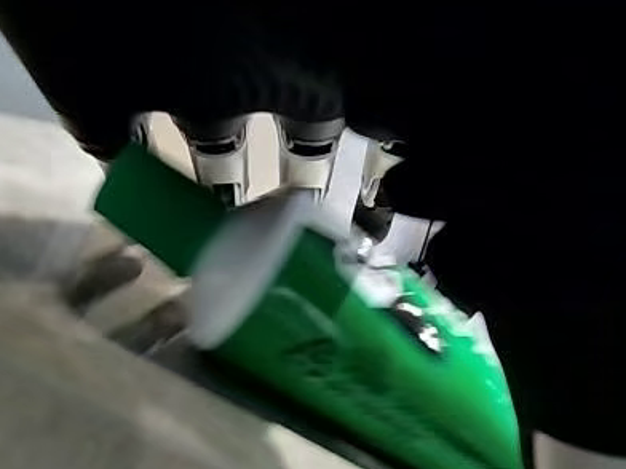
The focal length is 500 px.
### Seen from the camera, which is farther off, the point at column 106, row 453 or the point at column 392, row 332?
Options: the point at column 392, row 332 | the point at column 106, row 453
the point at column 392, row 332

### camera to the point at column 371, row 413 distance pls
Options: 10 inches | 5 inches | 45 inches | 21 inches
5 inches

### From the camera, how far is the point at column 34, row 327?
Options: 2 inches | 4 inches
4 inches

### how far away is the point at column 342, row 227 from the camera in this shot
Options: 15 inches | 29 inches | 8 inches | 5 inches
5 inches

